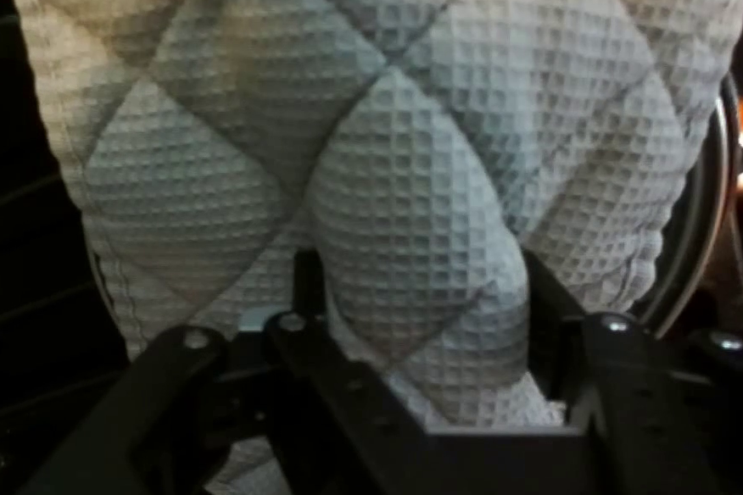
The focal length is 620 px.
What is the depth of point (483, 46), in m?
0.124
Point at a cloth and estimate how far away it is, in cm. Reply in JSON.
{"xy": [405, 94], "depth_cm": 12.5}
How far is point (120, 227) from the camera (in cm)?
15.3
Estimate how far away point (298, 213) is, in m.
0.150
